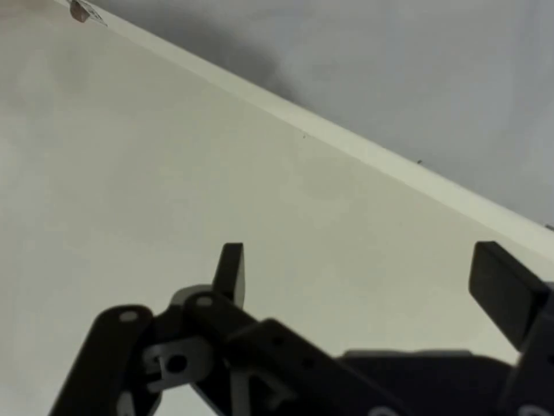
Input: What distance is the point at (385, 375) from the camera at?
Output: 8.9 cm
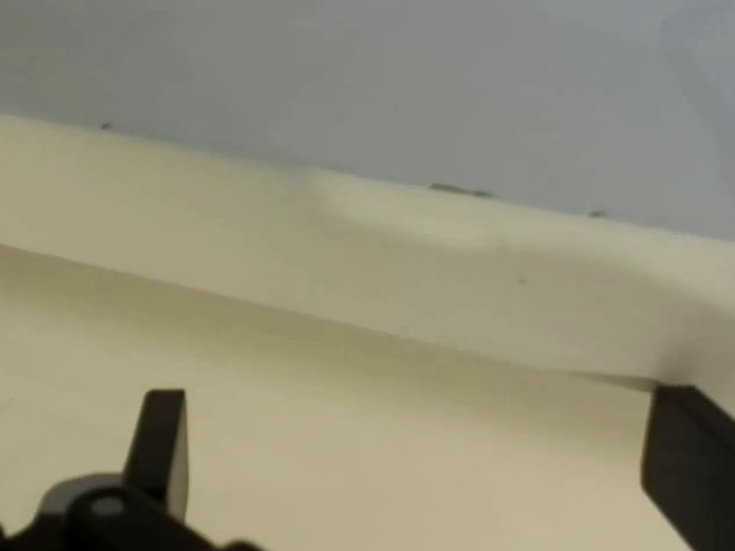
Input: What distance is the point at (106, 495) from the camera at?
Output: 11.0 cm
